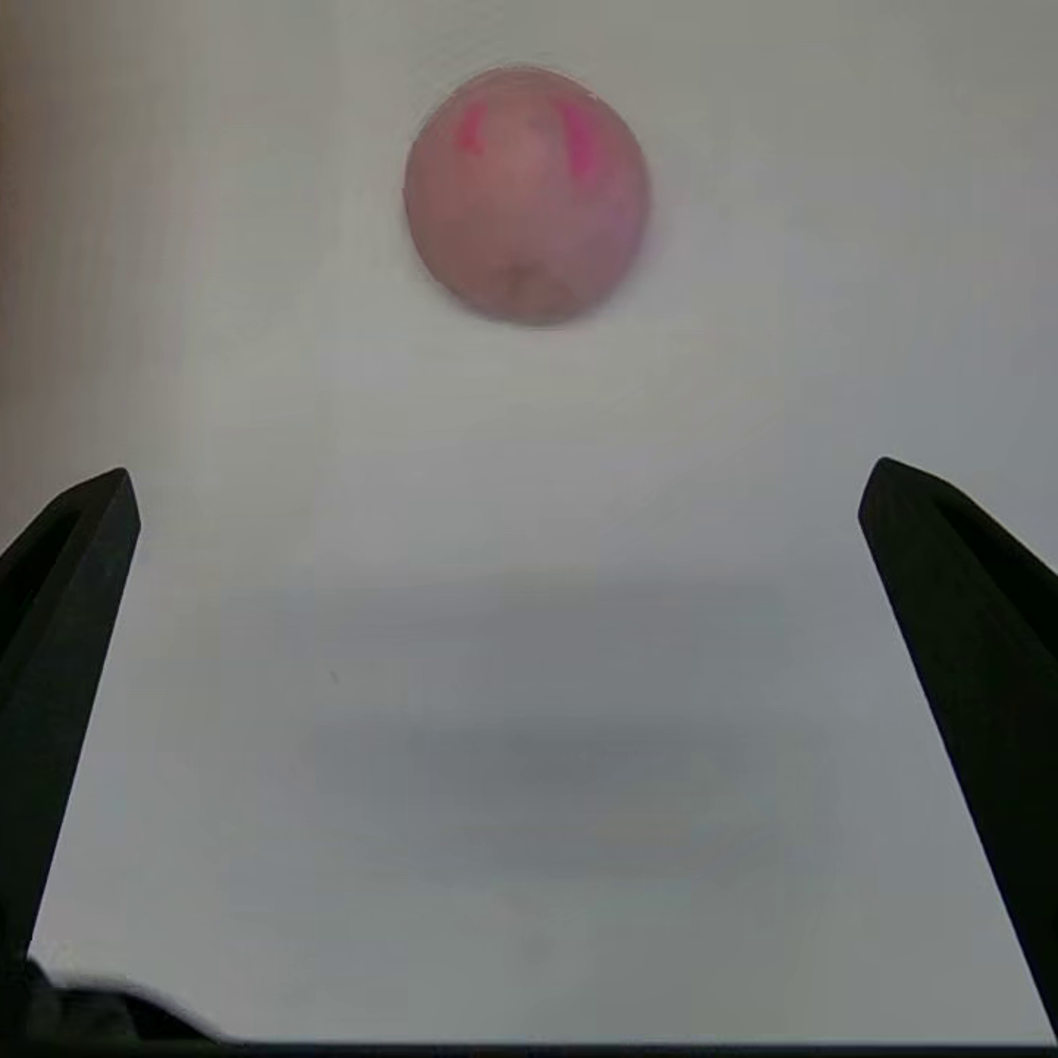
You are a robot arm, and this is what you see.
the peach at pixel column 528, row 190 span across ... 7.1 cm
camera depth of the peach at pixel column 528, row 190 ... 24.6 cm
